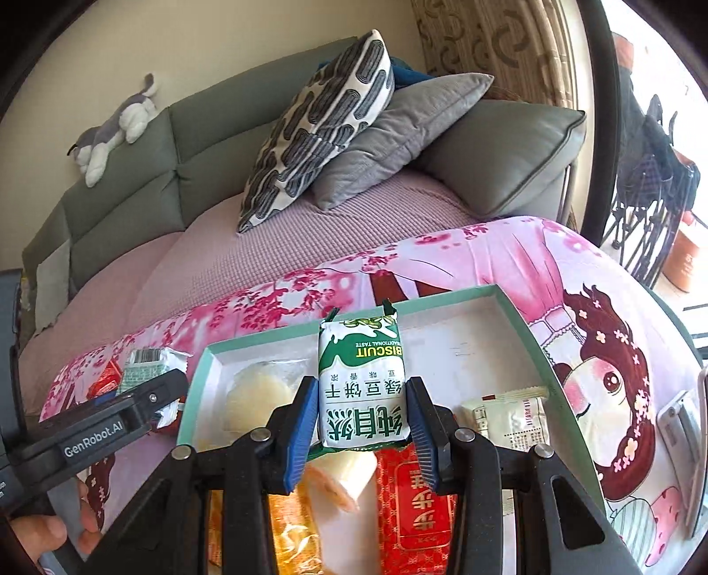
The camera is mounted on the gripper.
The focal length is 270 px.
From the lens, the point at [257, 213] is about 44.2 cm away.
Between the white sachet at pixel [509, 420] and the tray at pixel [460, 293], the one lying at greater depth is the tray.
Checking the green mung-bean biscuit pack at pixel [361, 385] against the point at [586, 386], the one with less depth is the green mung-bean biscuit pack at pixel [361, 385].
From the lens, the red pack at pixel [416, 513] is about 12.8 cm away.
